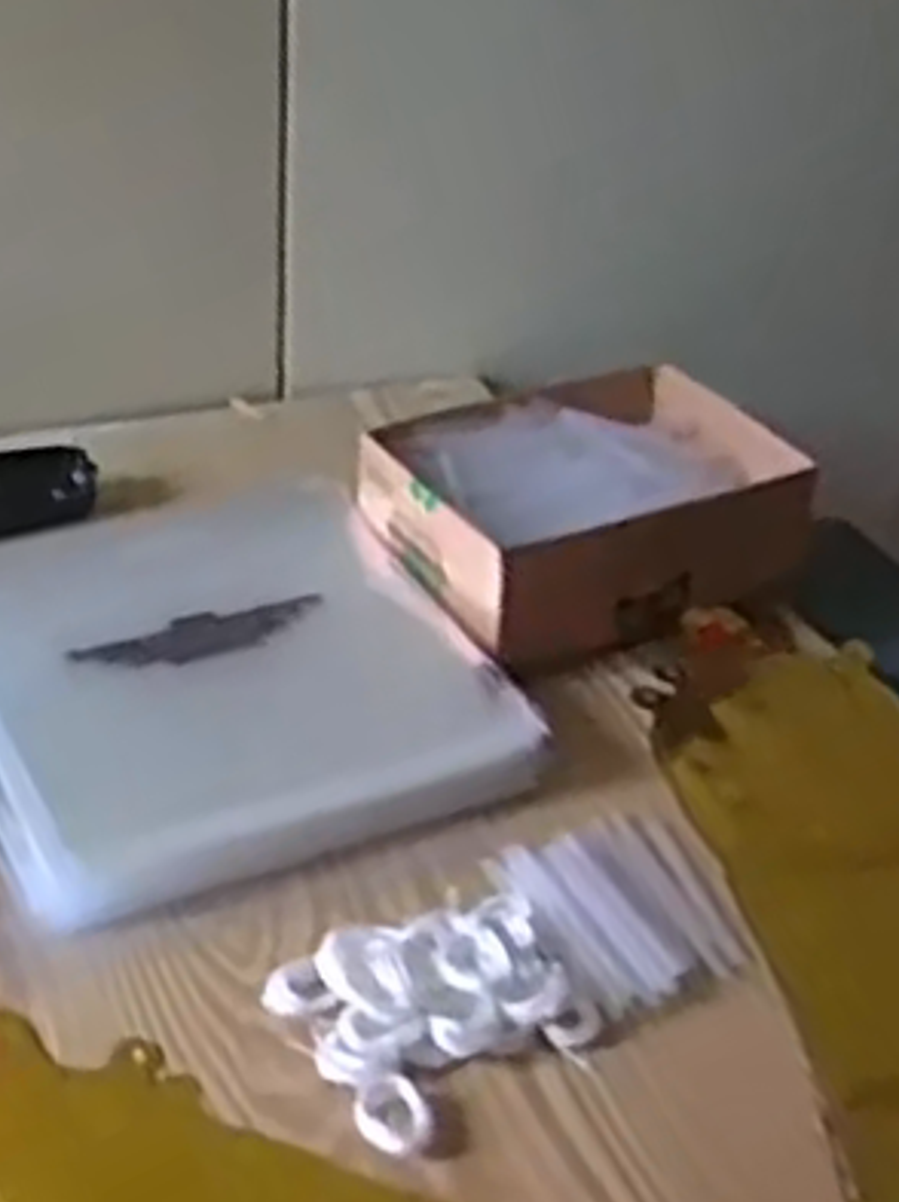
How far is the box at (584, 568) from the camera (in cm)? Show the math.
Edge pixels: (396, 560), (811, 458)
Real size ≈ 20.5 cm
Size in pixels = sqrt((811 - 396)^2 + (560 - 458)^2) = 427 px
Focal length ≈ 1730 px
Depth = focal length * real size / size in pixels = 1730 * 20.5 / 427 = 83.1 cm
